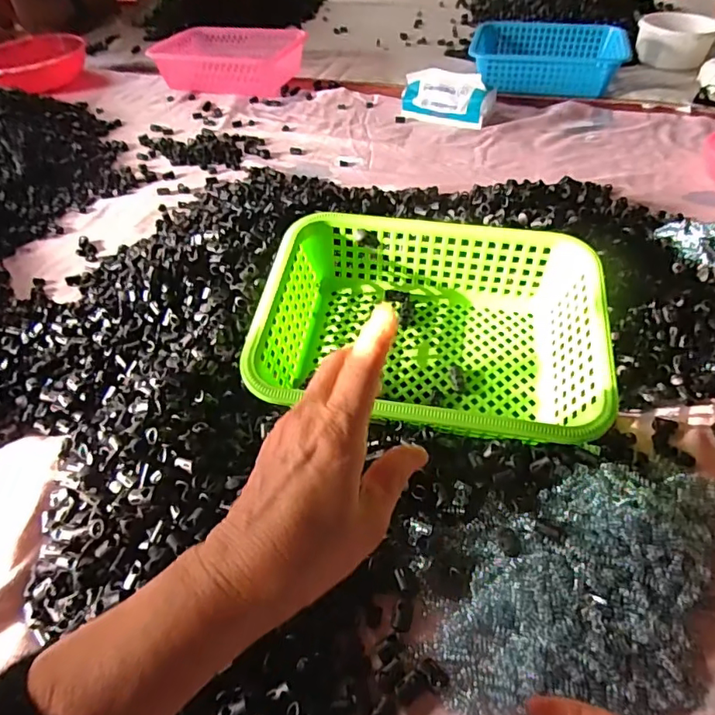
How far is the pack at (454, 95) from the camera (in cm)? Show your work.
Endpoints: (402, 91), (494, 104)
Physical span ~ 17.2 cm
Apparent span = sqrt((494 - 402)**2 + (104 - 91)**2) = 93 px
Focal length ~ 500 px
Depth = focal length * physical span / apparent span = 500 * 17.2 / 93 = 92.5 cm
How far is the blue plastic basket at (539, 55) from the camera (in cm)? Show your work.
Endpoints: (467, 52), (631, 58)
Physical span ~ 34.5 cm
Apparent span = sqrt((631 - 467)**2 + (58 - 52)**2) = 164 px
Depth = focal length * physical span / apparent span = 500 * 34.5 / 164 = 105.2 cm
